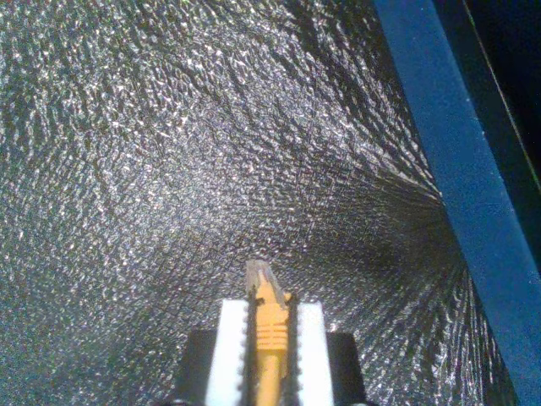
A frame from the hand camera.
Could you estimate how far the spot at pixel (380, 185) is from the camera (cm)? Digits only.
40.9

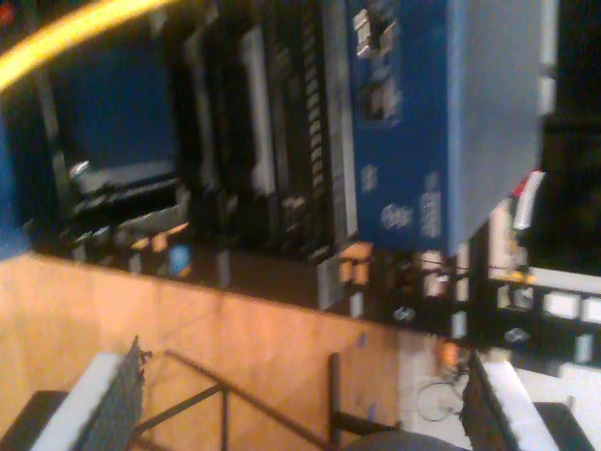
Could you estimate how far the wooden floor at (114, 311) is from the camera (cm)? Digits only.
111.5

